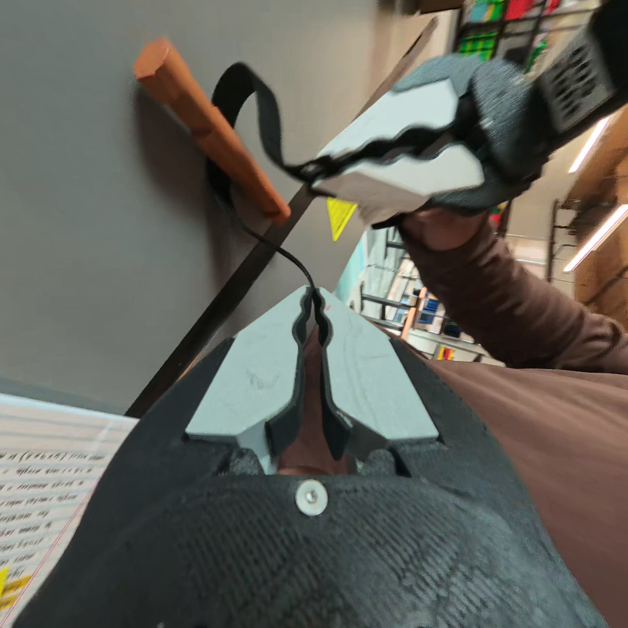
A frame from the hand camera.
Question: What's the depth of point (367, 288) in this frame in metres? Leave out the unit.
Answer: 3.682

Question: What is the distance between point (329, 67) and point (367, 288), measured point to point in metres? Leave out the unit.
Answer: 3.529

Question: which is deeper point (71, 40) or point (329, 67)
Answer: point (329, 67)

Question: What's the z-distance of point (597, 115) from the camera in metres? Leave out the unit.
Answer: 0.145

